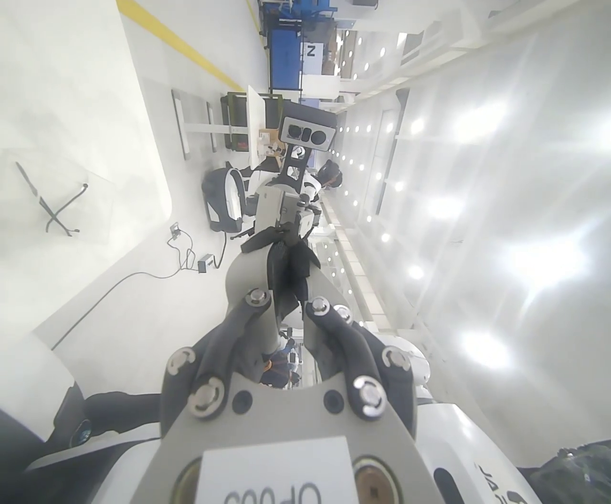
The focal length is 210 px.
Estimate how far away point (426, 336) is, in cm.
478.1
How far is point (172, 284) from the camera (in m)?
1.757
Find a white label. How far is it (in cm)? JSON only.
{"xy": [312, 471], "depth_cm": 4.7}
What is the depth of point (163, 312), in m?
1.647
